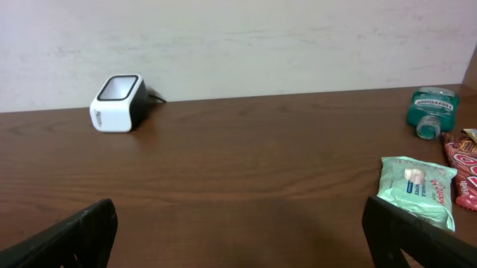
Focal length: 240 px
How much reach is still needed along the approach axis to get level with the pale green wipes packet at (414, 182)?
16.2 centimetres
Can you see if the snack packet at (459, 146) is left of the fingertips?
nope
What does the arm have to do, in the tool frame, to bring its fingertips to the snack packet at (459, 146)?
33.9 centimetres right, 9.9 centimetres down and 25.6 centimetres forward
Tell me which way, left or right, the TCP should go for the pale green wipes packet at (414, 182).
right
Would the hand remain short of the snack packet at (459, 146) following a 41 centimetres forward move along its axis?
nope
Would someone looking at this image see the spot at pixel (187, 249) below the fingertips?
yep
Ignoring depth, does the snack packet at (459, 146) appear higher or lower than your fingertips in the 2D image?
higher
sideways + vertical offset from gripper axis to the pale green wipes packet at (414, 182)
20.9 centimetres right and 10.0 centimetres down
